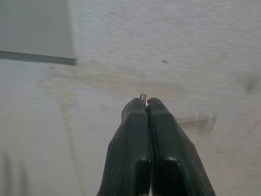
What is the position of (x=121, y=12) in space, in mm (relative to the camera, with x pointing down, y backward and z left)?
(-72, -138, 8)

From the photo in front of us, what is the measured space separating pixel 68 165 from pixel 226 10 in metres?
0.289

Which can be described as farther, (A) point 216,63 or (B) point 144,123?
(A) point 216,63

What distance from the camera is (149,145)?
2.43 inches

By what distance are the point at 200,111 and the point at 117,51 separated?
0.100 metres

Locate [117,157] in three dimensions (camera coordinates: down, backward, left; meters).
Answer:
(0.021, -0.057, 0.004)

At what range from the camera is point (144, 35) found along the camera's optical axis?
141 mm

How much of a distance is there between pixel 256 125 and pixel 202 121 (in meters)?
0.046

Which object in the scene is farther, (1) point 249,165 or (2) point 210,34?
(1) point 249,165

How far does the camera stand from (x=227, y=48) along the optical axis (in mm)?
125

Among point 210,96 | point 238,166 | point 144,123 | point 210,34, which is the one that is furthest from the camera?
point 238,166

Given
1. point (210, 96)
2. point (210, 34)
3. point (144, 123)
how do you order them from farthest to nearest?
point (210, 96)
point (210, 34)
point (144, 123)

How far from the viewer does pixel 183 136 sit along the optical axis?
0.065 m

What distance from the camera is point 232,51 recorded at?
4.95 inches

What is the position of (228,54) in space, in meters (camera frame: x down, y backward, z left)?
(-0.033, -0.128, -0.077)

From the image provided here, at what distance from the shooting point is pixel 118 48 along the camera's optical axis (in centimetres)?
15.3

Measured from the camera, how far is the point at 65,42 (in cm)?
16.5

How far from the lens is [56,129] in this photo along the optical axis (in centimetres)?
23.5

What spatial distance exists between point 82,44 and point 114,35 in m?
0.036

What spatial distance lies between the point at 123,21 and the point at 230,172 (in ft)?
0.630

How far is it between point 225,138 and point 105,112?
0.131 meters

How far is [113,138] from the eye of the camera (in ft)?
0.215

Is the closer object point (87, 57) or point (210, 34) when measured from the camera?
point (210, 34)
